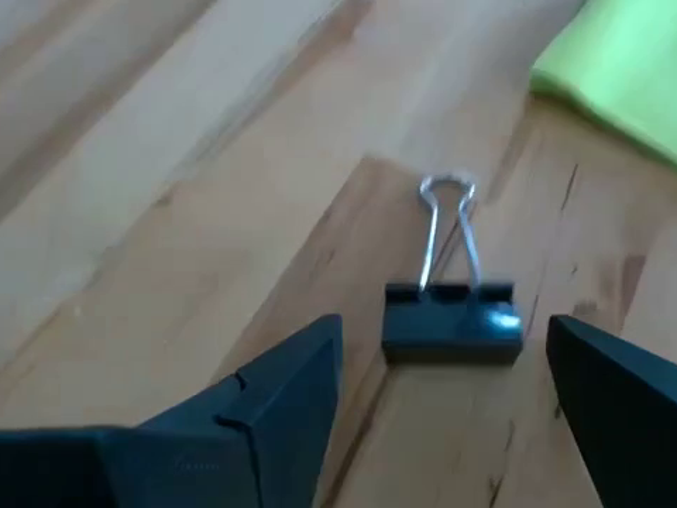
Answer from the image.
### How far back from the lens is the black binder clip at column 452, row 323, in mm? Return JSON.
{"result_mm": 111}

